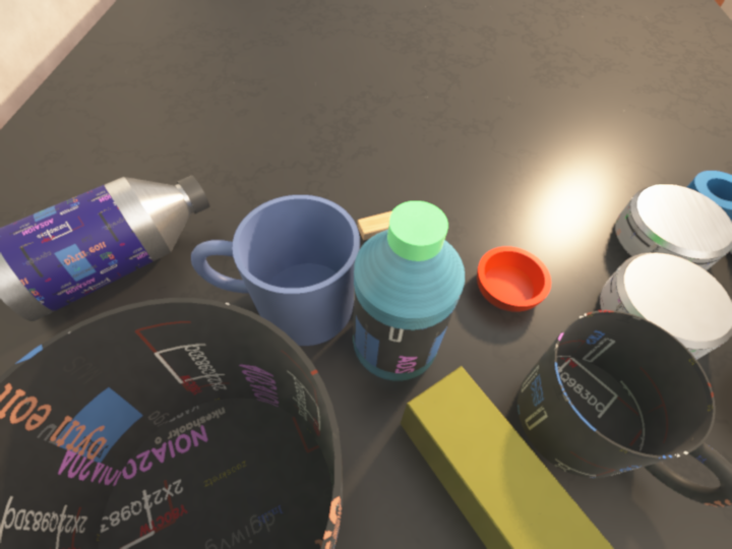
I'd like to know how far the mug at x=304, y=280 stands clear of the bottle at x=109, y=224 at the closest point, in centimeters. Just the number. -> 4.3
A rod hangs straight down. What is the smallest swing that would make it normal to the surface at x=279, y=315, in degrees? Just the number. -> 87
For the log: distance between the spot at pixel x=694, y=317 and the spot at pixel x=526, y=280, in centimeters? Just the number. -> 11.8
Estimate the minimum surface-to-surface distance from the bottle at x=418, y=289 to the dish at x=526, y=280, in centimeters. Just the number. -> 4.8
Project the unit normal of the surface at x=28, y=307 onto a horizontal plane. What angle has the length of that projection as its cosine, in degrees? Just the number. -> 1
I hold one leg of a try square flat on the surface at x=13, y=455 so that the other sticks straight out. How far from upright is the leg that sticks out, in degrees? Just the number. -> 89
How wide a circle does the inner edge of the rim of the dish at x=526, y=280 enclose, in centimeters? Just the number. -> 4.9
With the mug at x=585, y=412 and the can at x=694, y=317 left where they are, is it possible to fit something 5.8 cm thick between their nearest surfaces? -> No.
